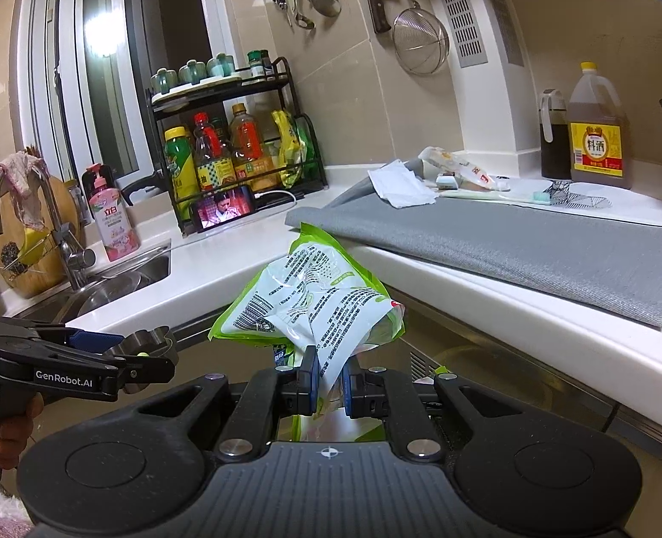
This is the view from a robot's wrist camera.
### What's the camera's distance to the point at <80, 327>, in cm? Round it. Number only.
35

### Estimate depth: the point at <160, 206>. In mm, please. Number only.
854

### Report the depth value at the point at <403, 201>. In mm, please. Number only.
504

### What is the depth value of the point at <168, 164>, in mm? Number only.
695

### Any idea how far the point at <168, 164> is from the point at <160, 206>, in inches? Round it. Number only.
8

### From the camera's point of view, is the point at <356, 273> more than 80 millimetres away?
yes

